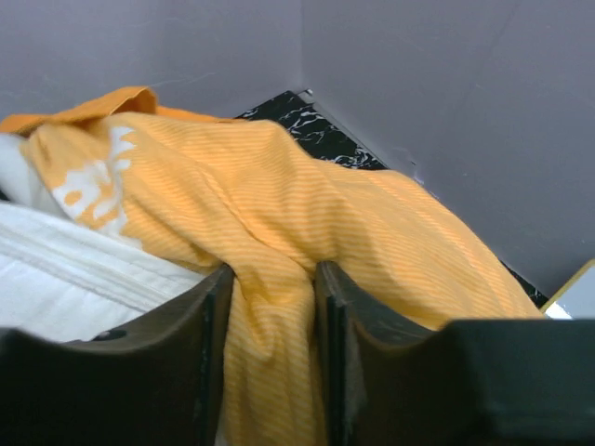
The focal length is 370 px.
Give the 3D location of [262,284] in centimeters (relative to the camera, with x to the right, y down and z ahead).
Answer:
(-1.3, 2.1, 13.5)

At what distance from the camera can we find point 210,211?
148mm

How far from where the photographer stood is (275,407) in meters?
0.115

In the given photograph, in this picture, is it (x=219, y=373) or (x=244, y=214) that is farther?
(x=244, y=214)

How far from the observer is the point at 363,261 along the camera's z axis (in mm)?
134

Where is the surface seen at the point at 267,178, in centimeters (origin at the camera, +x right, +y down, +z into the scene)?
(-1.4, -2.1, 16.1)

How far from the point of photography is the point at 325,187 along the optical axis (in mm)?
152

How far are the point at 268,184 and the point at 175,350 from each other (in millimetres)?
96

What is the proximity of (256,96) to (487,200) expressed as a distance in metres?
0.545

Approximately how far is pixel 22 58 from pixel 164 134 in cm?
54.0

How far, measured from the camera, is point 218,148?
6.99 inches

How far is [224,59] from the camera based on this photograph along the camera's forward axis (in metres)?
0.736

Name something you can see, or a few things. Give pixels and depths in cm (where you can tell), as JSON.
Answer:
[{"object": "pillow", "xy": [56, 279]}, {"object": "pillowcase", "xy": [353, 223], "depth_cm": 13.9}]

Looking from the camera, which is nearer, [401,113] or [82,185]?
[82,185]

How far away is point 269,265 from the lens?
0.451 feet

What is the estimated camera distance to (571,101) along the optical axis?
1.454ft

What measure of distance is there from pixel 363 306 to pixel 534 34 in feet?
1.666

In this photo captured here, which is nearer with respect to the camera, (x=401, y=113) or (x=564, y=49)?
(x=564, y=49)
